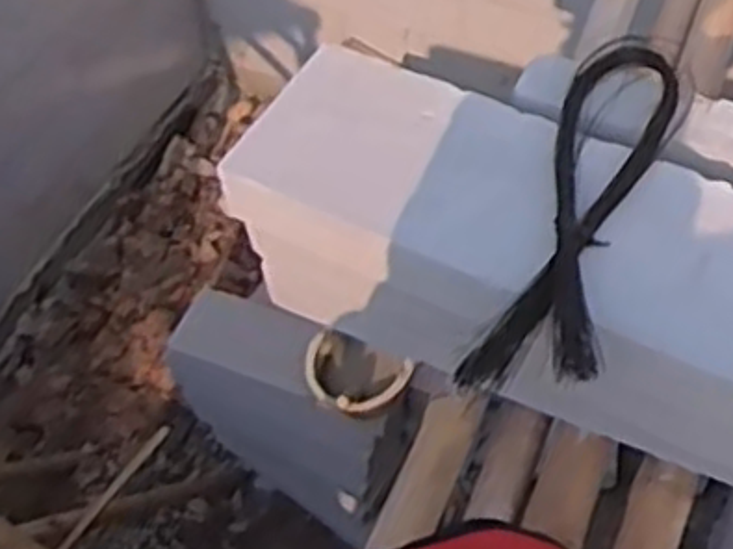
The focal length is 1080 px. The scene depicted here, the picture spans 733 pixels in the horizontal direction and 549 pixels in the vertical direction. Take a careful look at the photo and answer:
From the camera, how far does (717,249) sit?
963mm

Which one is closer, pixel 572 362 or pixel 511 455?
pixel 572 362

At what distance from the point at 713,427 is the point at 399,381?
1.834 m

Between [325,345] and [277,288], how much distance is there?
1695 mm

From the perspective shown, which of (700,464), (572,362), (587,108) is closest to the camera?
(572,362)

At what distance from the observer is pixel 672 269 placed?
0.949 m

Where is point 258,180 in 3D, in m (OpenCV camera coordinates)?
(-0.109, -0.096, 1.128)

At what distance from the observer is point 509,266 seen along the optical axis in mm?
1004

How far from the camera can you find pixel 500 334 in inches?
35.91

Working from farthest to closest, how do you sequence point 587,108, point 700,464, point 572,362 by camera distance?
point 587,108
point 700,464
point 572,362

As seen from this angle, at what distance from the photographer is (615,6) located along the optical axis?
1.574 metres

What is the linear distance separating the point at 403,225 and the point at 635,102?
30.1 centimetres

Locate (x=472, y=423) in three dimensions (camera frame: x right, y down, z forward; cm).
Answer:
(11.1, 15.8, 114.1)

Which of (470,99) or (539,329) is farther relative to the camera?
(470,99)

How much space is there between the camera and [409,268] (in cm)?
103.1

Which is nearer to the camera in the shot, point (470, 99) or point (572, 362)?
point (572, 362)

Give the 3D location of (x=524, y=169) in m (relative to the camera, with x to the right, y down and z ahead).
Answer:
(0.157, -0.105, 1.076)

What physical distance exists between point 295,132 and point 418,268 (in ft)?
0.705

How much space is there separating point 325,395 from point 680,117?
1.964 metres

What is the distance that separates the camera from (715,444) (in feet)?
3.166

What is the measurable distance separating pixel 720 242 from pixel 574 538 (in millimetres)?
337

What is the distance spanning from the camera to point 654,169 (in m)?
1.026

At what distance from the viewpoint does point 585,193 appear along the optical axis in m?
0.999
